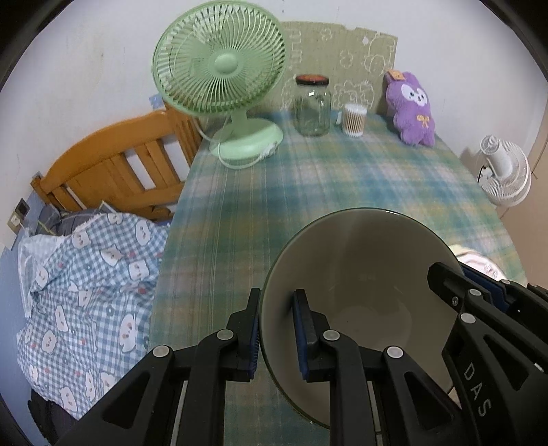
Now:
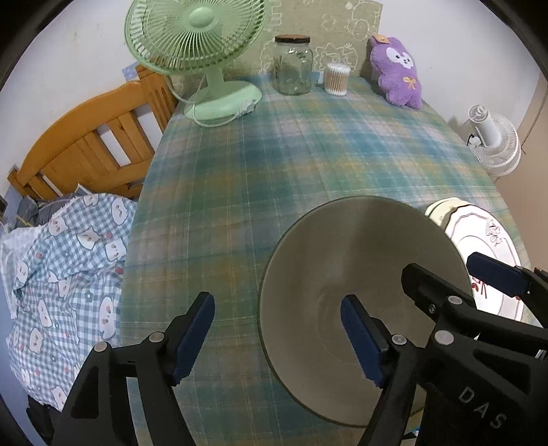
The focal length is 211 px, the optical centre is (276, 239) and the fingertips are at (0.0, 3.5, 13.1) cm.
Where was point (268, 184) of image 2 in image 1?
[286, 233]
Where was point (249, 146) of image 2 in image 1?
[271, 193]
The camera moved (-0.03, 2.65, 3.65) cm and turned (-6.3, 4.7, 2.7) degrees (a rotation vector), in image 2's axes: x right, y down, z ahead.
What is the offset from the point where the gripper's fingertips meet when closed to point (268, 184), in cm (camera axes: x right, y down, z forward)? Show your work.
Match in image 1: (286, 233)
Lens distortion: small
Without the rotation = (286, 233) rotated by (6.3, -4.7, -2.7) degrees = (268, 210)
Disparity in y = 210 − 184 = 26 px
Pixels from centre = 210 − 239 = -29 px
Depth = (focal length × move down − pixels from centre × move ahead) ÷ disparity = (211 × 2.65 − (-29) × 3.65) ÷ 26 = (559.15 − (-105.85)) ÷ 26 = 665 ÷ 26 = 25.6 cm
Right of the camera ≈ -1.0 cm
Down from the camera ≈ -6.9 cm
From the fingertips = (right, down, depth) − fingertips = (-1.0, -6.9, 25.6) − (0.0, 3.5, 13.1) = (-1.0, -10.4, 12.5) cm
Between the fingers? no
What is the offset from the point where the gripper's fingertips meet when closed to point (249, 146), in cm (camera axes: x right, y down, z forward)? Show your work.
Match in image 1: (271, 193)
Lens distortion: too large to triangulate
Depth ≈ 29.5 cm
Right of the camera ≈ -4.0 cm
Down from the camera ≈ -14.0 cm
From the fingertips = (right, down, depth) − fingertips = (-4.0, -14.0, 29.5) − (0.0, 3.5, 13.1) = (-4.0, -17.5, 16.4) cm
Between the fingers? no
